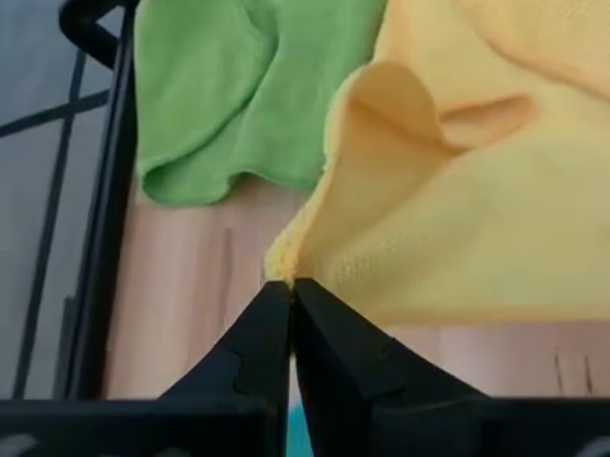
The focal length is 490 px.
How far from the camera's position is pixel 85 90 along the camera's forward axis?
1.883 meters

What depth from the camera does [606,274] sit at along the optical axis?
0.179 metres

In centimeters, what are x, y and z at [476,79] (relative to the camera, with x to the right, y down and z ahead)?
(7.9, -7.0, 23.9)

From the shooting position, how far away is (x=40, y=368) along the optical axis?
5.228 ft

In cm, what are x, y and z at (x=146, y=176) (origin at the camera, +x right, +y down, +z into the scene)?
(-11.2, -3.7, 33.3)

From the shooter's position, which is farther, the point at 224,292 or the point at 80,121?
the point at 80,121

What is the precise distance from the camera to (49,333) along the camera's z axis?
1.616 metres

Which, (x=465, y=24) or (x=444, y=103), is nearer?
(x=444, y=103)

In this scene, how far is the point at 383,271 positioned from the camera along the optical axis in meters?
0.142

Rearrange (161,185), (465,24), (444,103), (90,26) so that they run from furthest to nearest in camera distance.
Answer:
(90,26)
(161,185)
(465,24)
(444,103)

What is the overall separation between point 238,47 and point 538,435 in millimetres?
332

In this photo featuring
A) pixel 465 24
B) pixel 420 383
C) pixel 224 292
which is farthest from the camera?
pixel 224 292

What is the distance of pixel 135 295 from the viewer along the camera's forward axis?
331 millimetres

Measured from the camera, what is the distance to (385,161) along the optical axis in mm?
158

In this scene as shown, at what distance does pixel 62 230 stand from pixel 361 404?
1.890 metres

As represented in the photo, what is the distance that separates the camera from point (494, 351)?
22.5 centimetres

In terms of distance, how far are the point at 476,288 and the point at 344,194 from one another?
53mm

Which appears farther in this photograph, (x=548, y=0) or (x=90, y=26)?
(x=90, y=26)

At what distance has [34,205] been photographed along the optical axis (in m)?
1.850

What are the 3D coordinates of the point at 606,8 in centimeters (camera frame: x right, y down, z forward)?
(13.5, -10.0, 23.6)

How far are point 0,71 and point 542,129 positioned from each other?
2764mm

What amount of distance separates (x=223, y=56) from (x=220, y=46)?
1.1 cm

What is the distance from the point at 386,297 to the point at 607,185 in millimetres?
115
